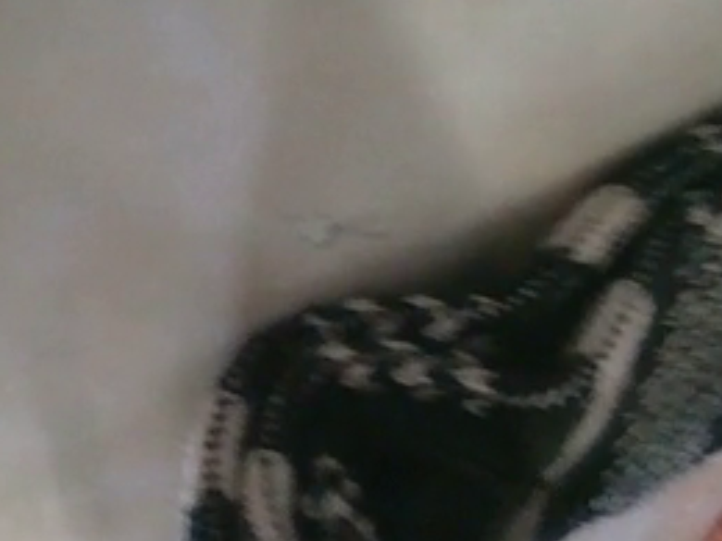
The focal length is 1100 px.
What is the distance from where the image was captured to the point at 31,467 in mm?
90

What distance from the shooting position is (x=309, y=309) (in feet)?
0.319

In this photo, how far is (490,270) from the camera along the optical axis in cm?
11.1

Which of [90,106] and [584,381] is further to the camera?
[584,381]

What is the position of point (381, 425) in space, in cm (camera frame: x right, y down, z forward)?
(0.2, 1.4, 9.8)

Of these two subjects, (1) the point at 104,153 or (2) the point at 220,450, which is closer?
(1) the point at 104,153

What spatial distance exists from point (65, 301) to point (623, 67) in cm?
5.3

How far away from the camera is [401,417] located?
0.099 metres

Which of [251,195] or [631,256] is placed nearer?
[251,195]

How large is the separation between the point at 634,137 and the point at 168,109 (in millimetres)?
54

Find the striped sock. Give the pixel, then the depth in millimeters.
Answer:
(556,373), 107 millimeters

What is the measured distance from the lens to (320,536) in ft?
0.313

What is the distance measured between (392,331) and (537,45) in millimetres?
28

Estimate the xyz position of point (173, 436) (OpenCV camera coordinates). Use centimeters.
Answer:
(-1.7, 1.5, 10.0)

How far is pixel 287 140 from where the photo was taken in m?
0.080

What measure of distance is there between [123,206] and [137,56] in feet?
0.040

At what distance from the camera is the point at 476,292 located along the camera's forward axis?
110 millimetres

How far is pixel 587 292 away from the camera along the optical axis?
109 mm
